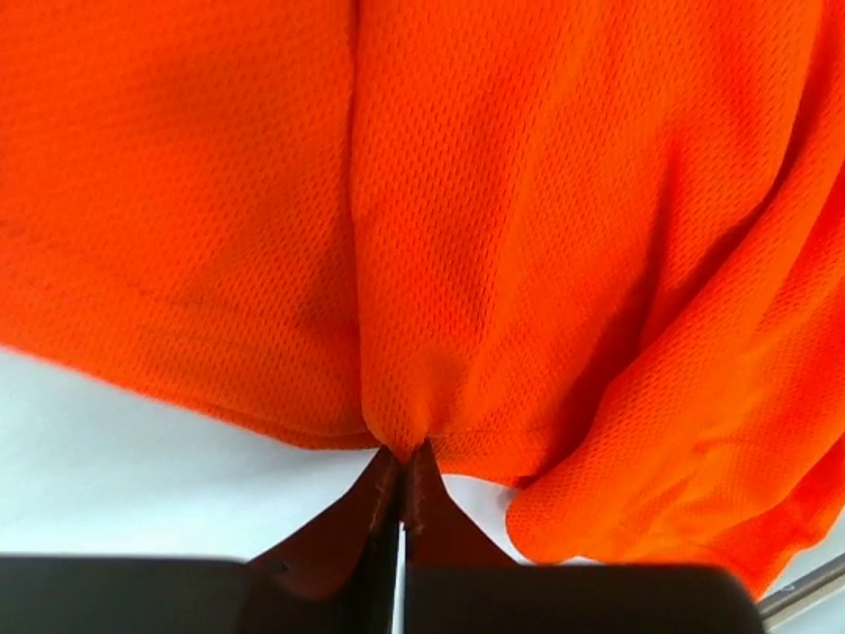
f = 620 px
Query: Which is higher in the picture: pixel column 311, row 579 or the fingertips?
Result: the fingertips
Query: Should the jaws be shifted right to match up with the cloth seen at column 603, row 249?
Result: yep
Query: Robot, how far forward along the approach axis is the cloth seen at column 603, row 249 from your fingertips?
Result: 0.028 m
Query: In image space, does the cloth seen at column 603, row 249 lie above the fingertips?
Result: yep
